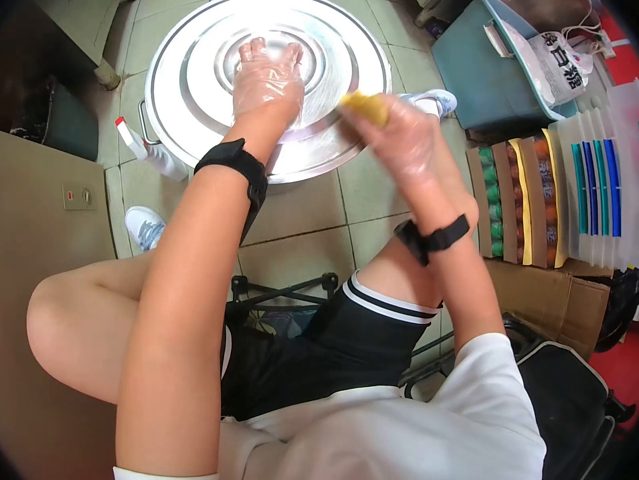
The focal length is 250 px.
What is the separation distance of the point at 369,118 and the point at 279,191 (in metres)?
0.39

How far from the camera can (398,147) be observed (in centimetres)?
25.9

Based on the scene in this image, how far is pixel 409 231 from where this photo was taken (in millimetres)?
326

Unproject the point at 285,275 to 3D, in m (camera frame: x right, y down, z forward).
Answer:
(-0.088, 0.092, 0.627)

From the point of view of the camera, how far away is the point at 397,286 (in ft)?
1.20

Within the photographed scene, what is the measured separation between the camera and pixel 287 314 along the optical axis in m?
0.44

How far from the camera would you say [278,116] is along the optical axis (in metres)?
0.23

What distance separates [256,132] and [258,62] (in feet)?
0.34

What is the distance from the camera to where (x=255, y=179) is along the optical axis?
19.3 centimetres

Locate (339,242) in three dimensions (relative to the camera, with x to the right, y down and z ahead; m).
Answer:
(0.055, 0.007, 0.659)

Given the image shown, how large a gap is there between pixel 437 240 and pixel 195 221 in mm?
265

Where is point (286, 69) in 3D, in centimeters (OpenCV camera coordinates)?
(-3.5, -19.3, 22.7)

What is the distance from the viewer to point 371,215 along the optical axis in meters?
0.68

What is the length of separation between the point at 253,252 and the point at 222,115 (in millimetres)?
406

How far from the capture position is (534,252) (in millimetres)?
567

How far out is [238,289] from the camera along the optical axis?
598 millimetres
